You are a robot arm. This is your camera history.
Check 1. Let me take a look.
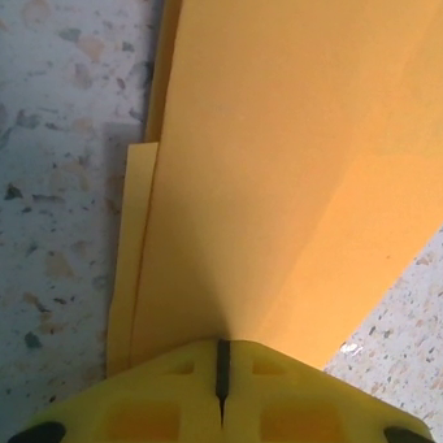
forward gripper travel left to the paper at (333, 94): 22 millimetres
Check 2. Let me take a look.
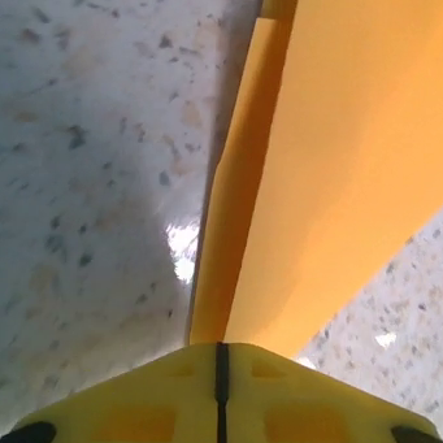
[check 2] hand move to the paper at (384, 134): 35 millimetres right, then 33 millimetres up, then 35 millimetres forward
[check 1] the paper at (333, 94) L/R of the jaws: Right
